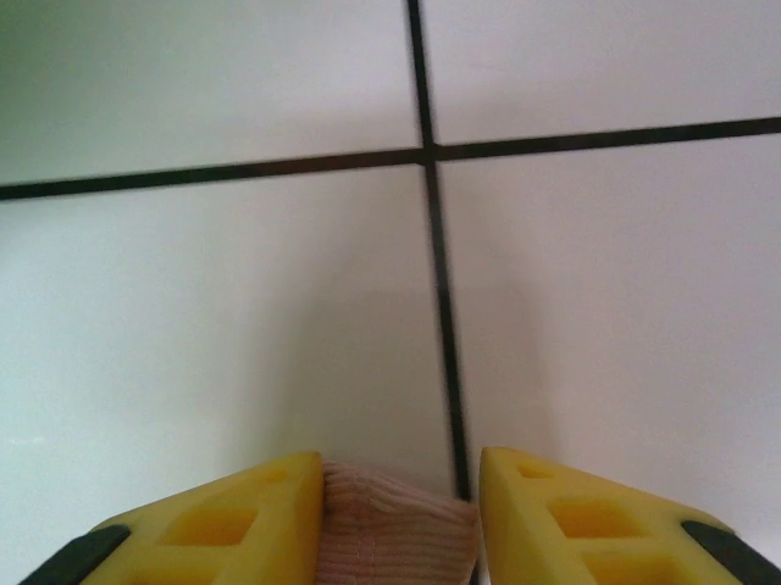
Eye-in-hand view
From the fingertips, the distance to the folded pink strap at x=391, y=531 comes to 0.4 inches.
